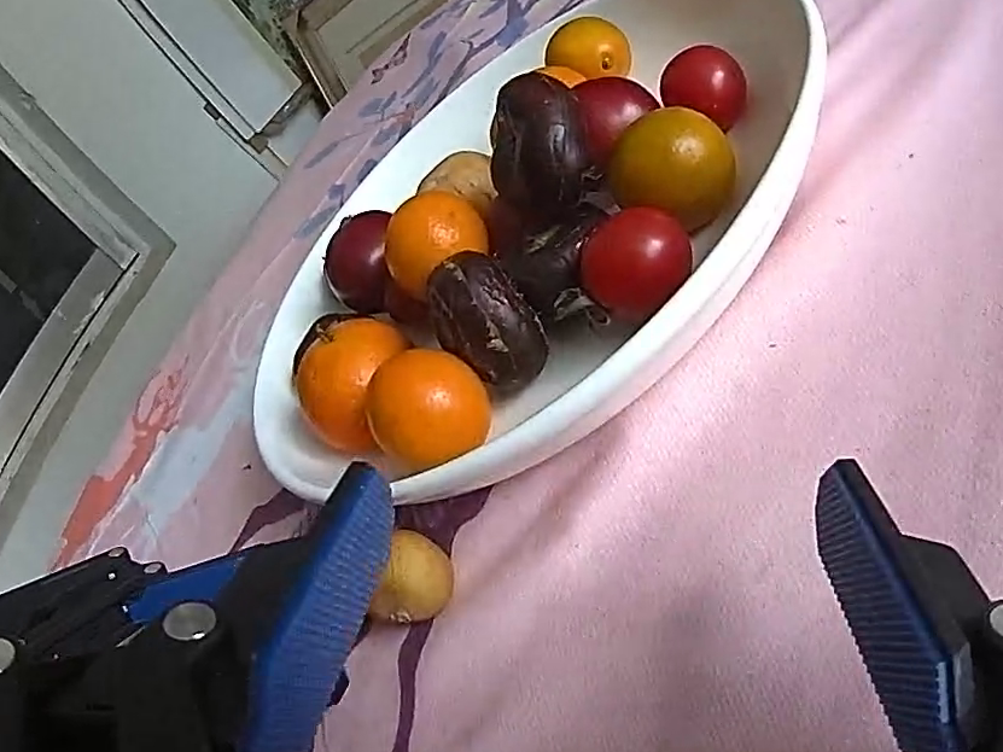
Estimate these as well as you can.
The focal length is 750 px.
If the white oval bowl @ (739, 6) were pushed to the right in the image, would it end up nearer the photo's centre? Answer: no
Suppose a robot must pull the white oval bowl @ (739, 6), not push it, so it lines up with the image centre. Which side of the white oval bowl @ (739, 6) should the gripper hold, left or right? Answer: left
